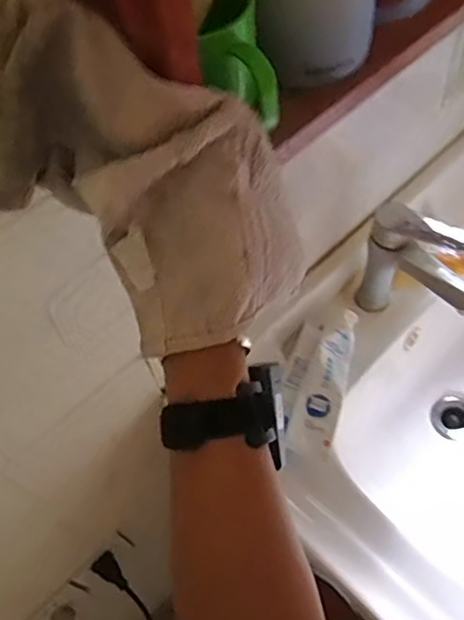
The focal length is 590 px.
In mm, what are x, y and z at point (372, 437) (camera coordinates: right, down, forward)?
(187, 172, 773)

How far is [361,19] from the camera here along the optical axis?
35.5 cm

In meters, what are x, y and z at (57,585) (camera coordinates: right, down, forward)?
(-0.225, 0.360, 0.755)

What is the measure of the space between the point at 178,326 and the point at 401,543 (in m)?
0.41

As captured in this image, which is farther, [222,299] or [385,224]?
[385,224]

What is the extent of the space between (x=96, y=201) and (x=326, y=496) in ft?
1.47

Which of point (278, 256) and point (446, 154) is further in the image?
point (446, 154)

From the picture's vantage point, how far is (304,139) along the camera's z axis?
0.37 meters

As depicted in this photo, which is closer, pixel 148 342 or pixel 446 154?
pixel 148 342

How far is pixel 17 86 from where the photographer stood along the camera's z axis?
273 millimetres

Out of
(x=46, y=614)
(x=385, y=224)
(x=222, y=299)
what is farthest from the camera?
(x=46, y=614)

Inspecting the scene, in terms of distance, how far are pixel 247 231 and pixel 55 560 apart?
605 mm

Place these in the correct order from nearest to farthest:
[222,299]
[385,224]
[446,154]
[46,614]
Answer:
[222,299], [385,224], [46,614], [446,154]

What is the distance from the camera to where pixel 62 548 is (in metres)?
0.73

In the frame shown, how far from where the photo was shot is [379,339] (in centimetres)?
82.3

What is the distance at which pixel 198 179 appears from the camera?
290 mm

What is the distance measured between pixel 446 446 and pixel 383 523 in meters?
0.21

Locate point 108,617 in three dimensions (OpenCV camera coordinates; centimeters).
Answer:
(-17.0, 42.8, 80.1)

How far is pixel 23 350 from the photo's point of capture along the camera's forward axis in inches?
17.81

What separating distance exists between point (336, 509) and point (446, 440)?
0.24 metres

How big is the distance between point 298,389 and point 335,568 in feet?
0.64

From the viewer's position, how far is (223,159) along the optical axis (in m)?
0.29

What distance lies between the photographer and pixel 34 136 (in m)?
0.29
